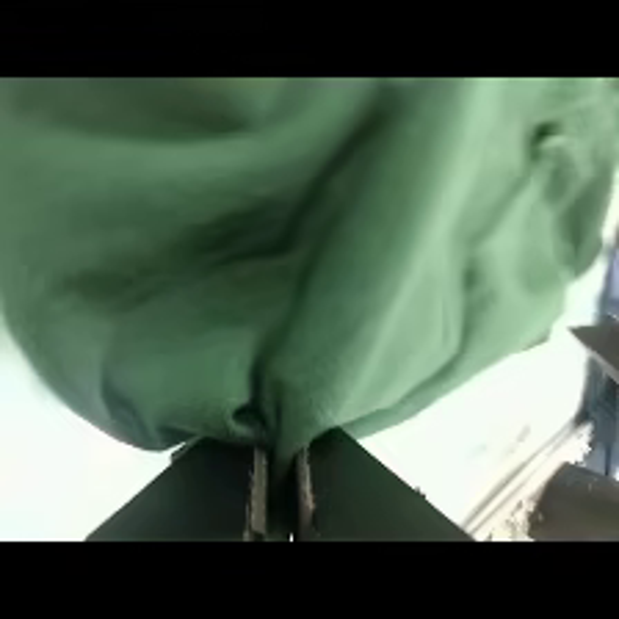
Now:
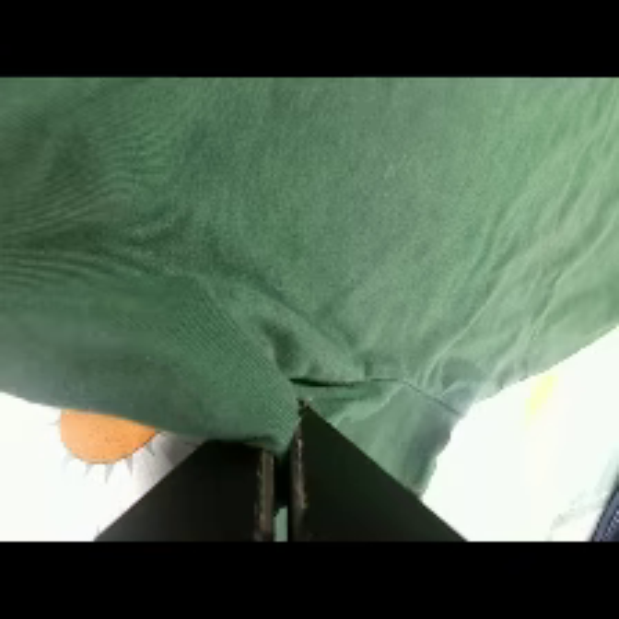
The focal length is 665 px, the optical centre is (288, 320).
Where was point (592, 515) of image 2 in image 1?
[573, 381]
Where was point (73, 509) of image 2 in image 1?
out of view
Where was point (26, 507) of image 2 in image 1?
out of view
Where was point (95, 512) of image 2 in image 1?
out of view
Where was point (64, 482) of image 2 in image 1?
out of view
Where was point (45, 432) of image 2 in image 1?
out of view
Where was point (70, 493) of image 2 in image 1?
out of view
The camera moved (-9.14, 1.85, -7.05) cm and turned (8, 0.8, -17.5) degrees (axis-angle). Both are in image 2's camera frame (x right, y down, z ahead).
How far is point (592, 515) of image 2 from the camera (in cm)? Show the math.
Same point in image 1: (573, 381)
Lens distortion: small
With the camera's turn undone = (573, 381) rotated by (-8, -0.8, 17.5) degrees = (524, 559)
Disparity in x = 524 − 592 = -68 px
Pixels from centre = 524 − 288 = 236 px
Depth = (focal length × move right − pixels from centre × move ahead) / disparity = (665 × (-9.14) − 236 × (-7.05)) / (-68) = (-6078.1 − (-1663.8)) / (-68) = -4414.3 / (-68) = 64.9 cm
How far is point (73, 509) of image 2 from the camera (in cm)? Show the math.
Same point in image 1: out of view, so can't triangulate
Estimated depth ≈ 19.7 cm
